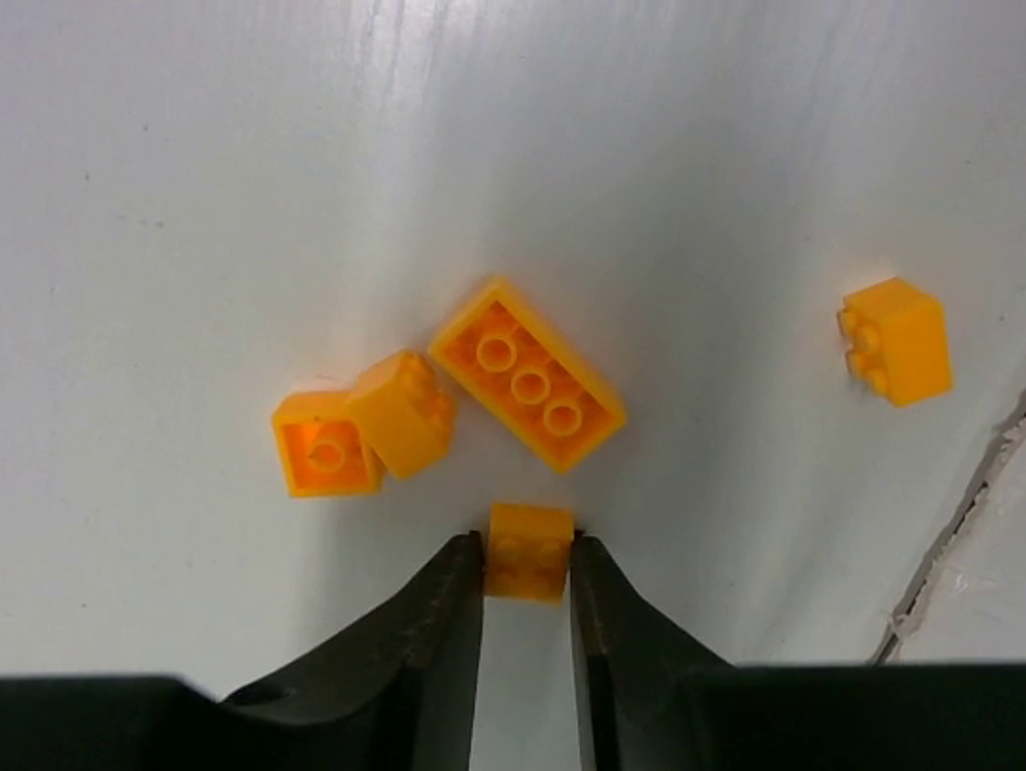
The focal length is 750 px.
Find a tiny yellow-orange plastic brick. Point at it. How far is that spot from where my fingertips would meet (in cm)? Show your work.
Where the fingertips would meet: pixel (524, 552), depth ≈ 14.9 cm
Tiny yellow-orange plastic brick: pixel (498, 348), depth ≈ 12.3 cm
Ahead = object depth - fingertip depth = 12.3 - 14.9 = -2.6 cm
Right of the fingertips ≈ -0.3 cm
Down from the fingertips ≈ -3.7 cm
Total distance = sqrt(ahead^2 + right^2 + down^2) = sqrt((-2.6)^2 + (-0.3)^2 + (-3.7)^2) = 4.5 cm
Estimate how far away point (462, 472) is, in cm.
14.0
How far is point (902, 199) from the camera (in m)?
0.120
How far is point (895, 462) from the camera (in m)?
0.142
